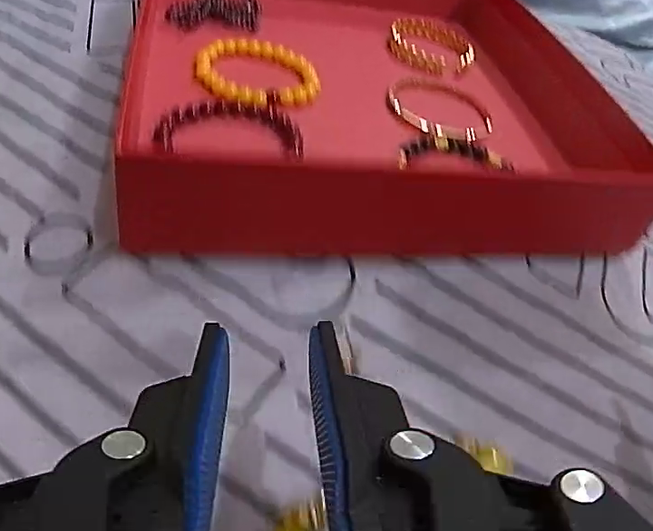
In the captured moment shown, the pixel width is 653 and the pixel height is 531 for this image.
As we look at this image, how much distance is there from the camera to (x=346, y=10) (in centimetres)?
36.2

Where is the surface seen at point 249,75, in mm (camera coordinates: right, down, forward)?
(-40, -100, 281)

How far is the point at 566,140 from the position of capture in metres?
0.298

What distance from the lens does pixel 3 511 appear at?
0.221ft

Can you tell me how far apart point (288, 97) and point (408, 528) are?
0.232m

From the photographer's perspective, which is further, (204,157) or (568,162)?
(568,162)

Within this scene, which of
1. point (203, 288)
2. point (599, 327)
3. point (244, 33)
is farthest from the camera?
point (244, 33)

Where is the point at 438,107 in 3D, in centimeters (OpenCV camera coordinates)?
(6.5, -8.8, 30.4)

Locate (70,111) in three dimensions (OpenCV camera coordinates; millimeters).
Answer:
(-119, -70, 233)

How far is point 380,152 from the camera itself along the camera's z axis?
0.864 ft

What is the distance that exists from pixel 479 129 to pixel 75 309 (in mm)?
230

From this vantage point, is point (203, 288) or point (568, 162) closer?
point (203, 288)

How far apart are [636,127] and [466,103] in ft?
0.346

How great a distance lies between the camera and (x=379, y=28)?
1.166ft

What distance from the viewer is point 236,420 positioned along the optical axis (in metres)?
0.164

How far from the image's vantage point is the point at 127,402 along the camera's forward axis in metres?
0.158

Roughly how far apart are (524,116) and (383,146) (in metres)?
0.116

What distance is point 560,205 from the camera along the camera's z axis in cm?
21.2

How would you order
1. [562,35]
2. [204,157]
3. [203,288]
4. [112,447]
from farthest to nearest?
[562,35], [203,288], [204,157], [112,447]

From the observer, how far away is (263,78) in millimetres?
281

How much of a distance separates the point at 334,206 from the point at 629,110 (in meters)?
0.319

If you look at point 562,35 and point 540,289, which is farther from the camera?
point 562,35

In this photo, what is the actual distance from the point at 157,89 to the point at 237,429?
0.172m
